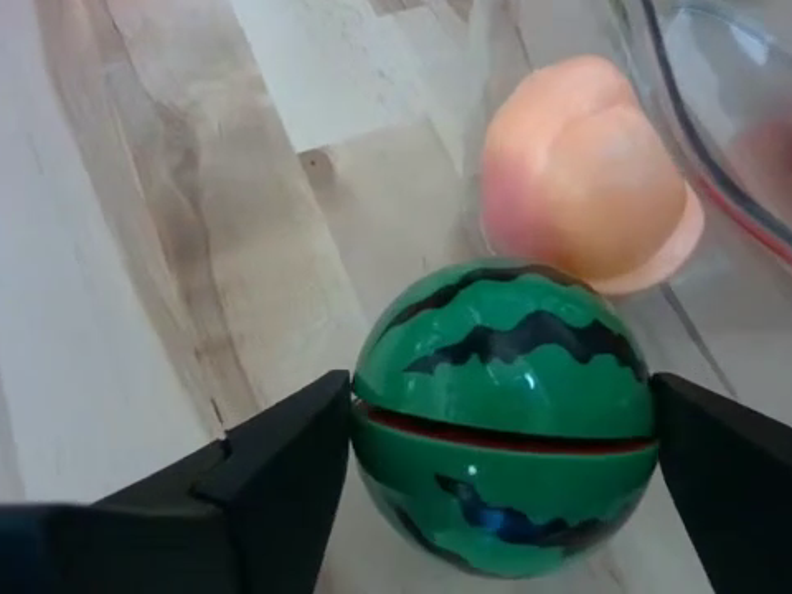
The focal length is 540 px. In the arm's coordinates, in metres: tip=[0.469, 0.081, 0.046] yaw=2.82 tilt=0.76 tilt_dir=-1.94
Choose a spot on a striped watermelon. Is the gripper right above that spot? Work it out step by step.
Striped watermelon: pixel (504, 418)
Spot straight below the gripper: (501, 395)
Gap right in the picture: about -0.003 m
Gap up in the picture: about -0.008 m
Picture right, in the arm's axes = (cos(yaw), sin(yaw)) = (cos(2.82), sin(2.82)) = (-0.949, 0.316)
Picture up, in the arm's axes = (-sin(yaw), cos(yaw)) = (-0.316, -0.949)
Move = gap right * picture right + gap up * picture up = -0.003 * (-0.949, 0.316) + (-0.008) * (-0.316, -0.949) = (0.005, 0.007) m
Goal = tip + move = (0.469, 0.081) + (0.005, 0.007) = (0.474, 0.088) m
Distance to move = sqrt(0.005^2 + 0.007^2) = 0.009 m
Lined up (within 0.02 m)? 0.009 < 0.02, so yes
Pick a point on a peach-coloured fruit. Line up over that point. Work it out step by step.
Peach-coloured fruit: pixel (586, 174)
Spot straight below the gripper: (501, 395)
Gap right in the picture: about 0.019 m
Gap up in the picture: about 0.047 m
Picture right, in the arm's axes = (cos(yaw), sin(yaw)) = (cos(2.82), sin(2.82)) = (-0.949, 0.316)
Picture up, in the arm's axes = (-sin(yaw), cos(yaw)) = (-0.316, -0.949)
Move = gap right * picture right + gap up * picture up = 0.019 * (-0.949, 0.316) + 0.047 * (-0.316, -0.949) = (-0.033, -0.039) m
Goal = tip + move = (0.469, 0.081) + (-0.033, -0.039) = (0.436, 0.042) m
Distance to move = sqrt((-0.033)^2 + (-0.039)^2) = 0.051 m
Lined up before moving (within 0.02 m)? 0.051 >= 0.02, so no
